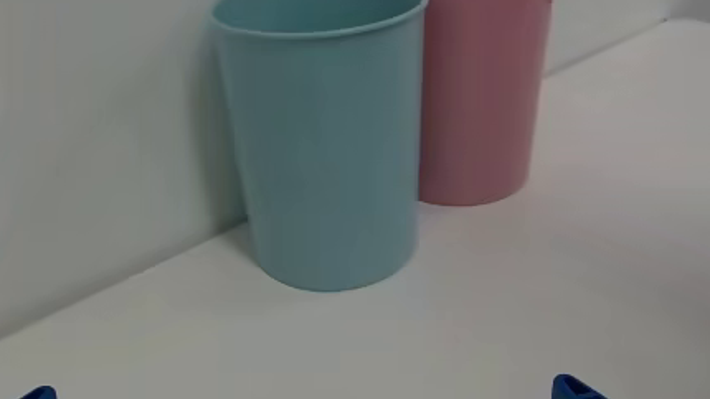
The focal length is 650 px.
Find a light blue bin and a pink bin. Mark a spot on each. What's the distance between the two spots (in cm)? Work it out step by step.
Light blue bin: at (324, 132), depth ≈ 46.0 cm
Pink bin: at (474, 71), depth ≈ 55.0 cm
Difference across the image ≈ 14.4 cm
Depth difference = 55.0 − 46.0 = 9.0 cm
Distance = √(difference across the image² + depth difference²) = √(14.4² + 9.0²) = 17.0 cm
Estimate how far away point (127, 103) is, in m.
0.523
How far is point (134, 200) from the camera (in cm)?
56.4
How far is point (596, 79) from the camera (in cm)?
84.3
